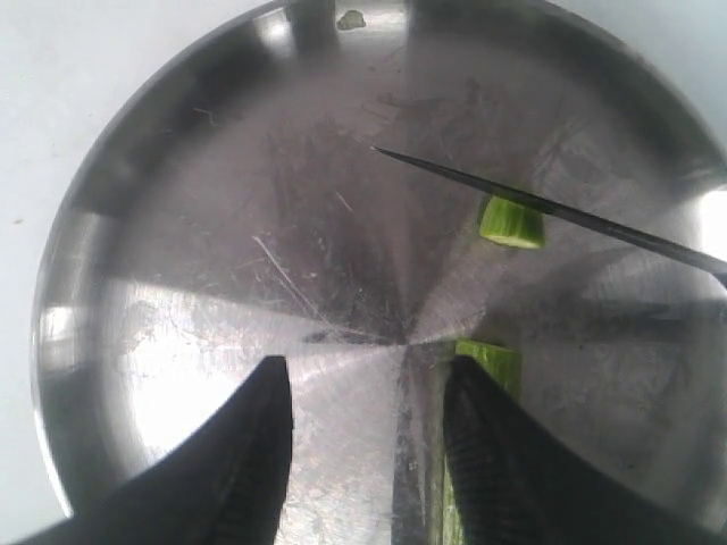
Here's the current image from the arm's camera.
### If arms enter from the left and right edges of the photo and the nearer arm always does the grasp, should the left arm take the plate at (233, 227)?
yes

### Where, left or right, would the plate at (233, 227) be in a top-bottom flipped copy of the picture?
left

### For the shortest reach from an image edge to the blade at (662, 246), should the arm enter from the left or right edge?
right

